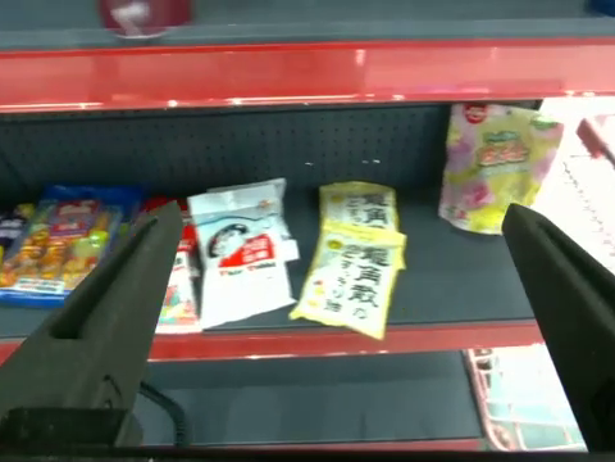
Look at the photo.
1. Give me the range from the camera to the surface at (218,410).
Around 92.2 centimeters.
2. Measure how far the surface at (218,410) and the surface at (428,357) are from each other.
Around 49.1 centimeters.
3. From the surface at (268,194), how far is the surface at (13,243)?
Around 41.7 centimeters.
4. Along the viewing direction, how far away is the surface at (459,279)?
Around 65.9 centimeters.
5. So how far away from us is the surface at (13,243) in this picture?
Around 67.8 centimeters.
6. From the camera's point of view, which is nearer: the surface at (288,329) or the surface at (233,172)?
The surface at (288,329).
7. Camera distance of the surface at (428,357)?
Around 98.5 centimeters.
